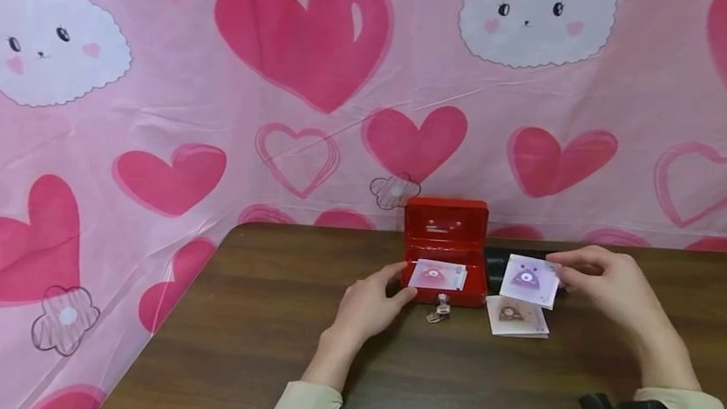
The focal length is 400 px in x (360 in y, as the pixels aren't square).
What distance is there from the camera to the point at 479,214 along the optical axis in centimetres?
61.6

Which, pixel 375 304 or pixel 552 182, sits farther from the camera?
pixel 552 182

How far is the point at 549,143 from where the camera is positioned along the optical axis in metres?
0.578

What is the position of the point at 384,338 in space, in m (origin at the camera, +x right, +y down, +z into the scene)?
(0.029, 0.203, 0.564)

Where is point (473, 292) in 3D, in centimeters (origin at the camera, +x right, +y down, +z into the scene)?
(16.4, 14.5, 60.6)

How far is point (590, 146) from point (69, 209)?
69.0 cm

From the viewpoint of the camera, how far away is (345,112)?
23.85 inches

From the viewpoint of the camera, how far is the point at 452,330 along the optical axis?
1.860 ft

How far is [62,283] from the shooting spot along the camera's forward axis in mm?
478

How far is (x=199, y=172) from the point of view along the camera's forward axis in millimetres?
630

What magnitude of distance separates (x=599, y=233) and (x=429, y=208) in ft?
1.003

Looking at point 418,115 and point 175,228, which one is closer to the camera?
point 418,115

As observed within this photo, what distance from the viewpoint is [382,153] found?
0.646 meters

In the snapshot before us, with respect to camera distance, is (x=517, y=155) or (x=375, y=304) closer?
(x=375, y=304)

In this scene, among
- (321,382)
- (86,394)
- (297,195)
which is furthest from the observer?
(297,195)

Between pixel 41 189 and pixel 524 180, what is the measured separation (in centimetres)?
63.1

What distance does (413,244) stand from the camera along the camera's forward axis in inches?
26.25

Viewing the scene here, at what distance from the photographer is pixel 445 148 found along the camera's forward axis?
61.9cm

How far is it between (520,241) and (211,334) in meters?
0.530

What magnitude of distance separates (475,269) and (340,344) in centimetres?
27.5

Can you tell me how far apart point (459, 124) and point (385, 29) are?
7.15 inches

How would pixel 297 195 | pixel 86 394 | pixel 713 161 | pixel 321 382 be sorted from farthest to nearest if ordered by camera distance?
pixel 297 195 > pixel 713 161 > pixel 86 394 > pixel 321 382

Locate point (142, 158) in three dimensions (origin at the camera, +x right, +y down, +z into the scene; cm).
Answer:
(-31.1, -7.3, 57.0)
